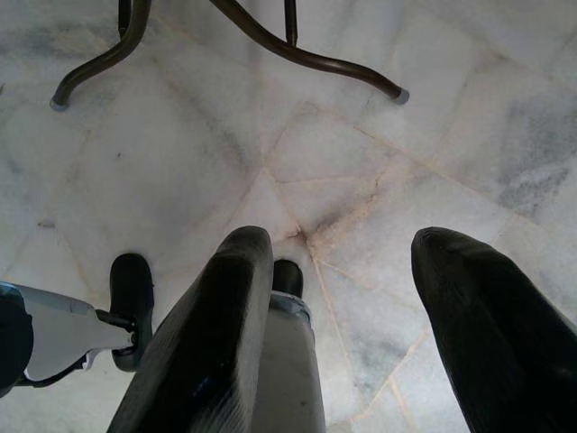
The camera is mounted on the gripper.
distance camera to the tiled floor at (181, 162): 67 centimeters
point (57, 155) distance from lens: 67 centimeters
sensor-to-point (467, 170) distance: 65 centimeters
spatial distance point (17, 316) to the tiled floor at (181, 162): 40 centimeters
